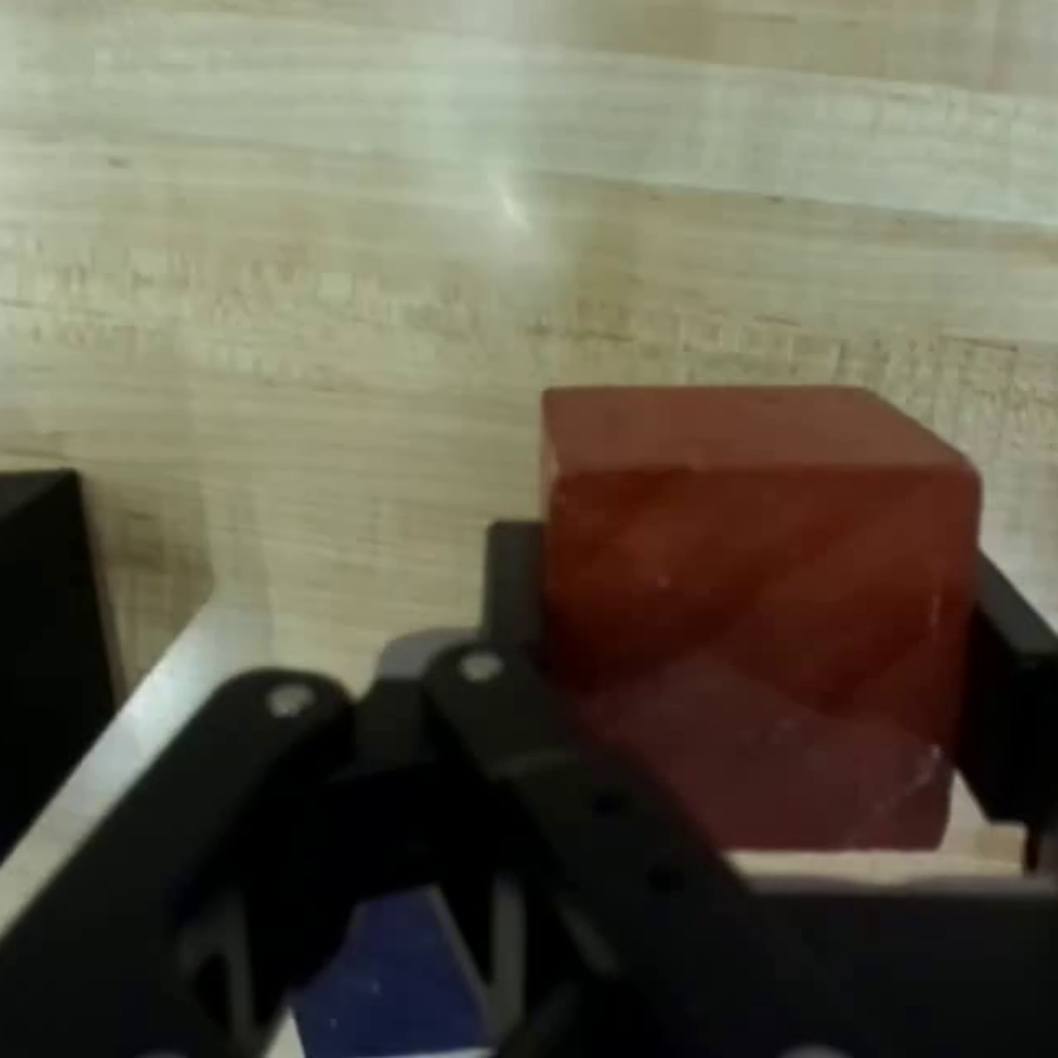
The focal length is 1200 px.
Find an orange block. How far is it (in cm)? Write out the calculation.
Position in the image: (764, 507)
Opposite edges: (546, 618), (967, 618)
Size in the image = 967 - 546 = 421 px
True size ~ 5.0 cm
Depth = focal length * true size / size in the image = 1200 * 5.0 / 421 = 14.3 cm
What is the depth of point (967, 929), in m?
0.091
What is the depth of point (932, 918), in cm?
9.2
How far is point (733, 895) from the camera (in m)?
0.085
